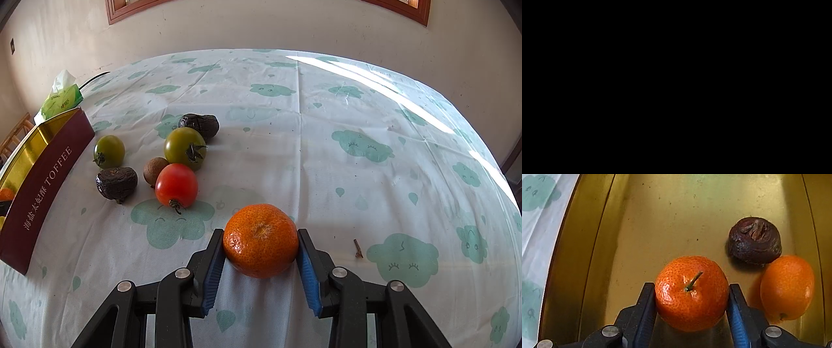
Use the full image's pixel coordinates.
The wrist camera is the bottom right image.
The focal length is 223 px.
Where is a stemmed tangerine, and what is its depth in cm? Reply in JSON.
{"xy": [691, 293], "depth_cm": 10.2}
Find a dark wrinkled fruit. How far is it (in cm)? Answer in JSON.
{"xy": [755, 240], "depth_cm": 14.0}
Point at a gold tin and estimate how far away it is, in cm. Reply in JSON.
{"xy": [570, 217], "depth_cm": 11.7}
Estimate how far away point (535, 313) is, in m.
0.13
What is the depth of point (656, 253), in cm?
15.6
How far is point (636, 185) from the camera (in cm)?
18.2
